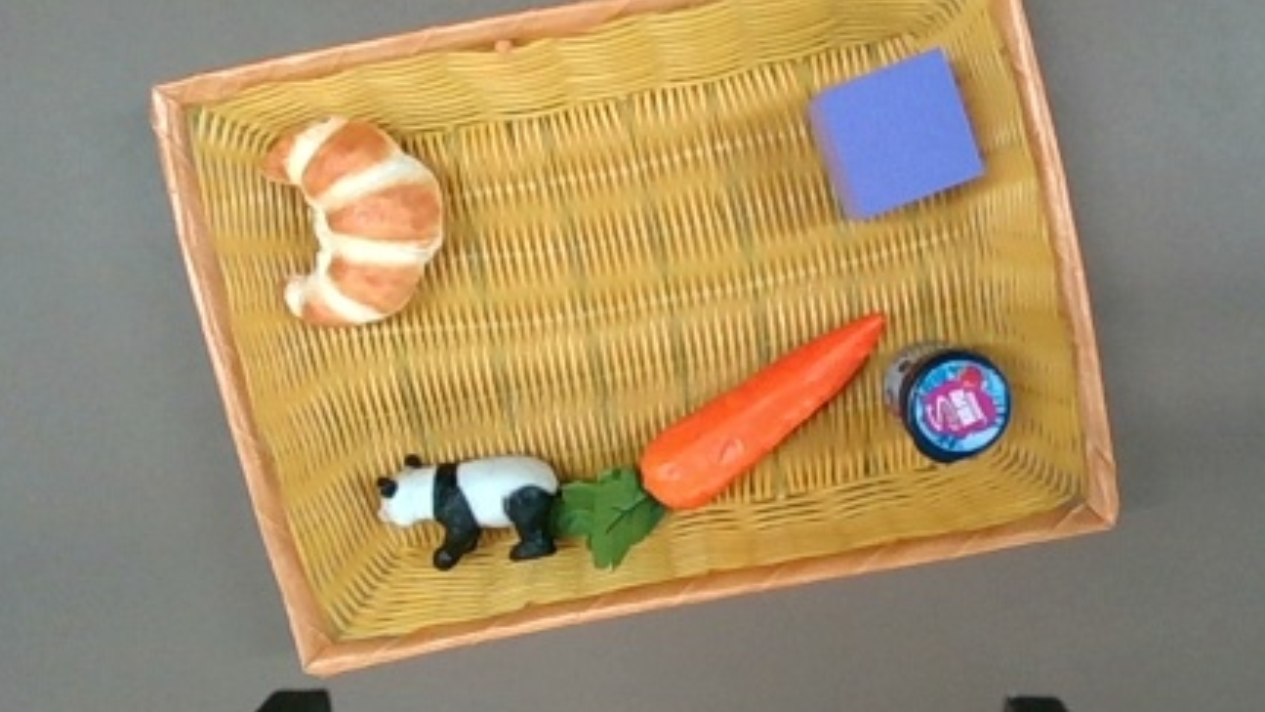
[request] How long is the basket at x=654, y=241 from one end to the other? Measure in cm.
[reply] About 39.8 cm.
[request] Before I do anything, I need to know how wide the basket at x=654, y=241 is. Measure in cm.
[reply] About 28.0 cm.
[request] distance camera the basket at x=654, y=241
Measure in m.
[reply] About 0.580 m.
